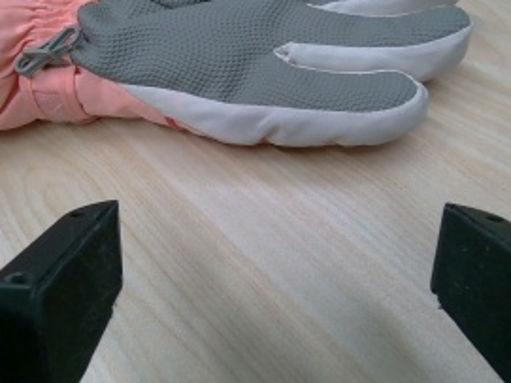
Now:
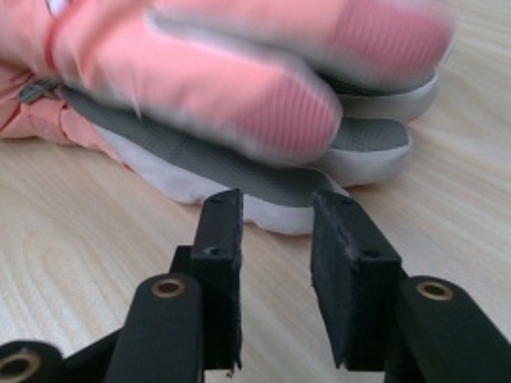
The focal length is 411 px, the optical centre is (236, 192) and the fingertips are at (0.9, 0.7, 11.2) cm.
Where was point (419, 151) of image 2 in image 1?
[449, 83]
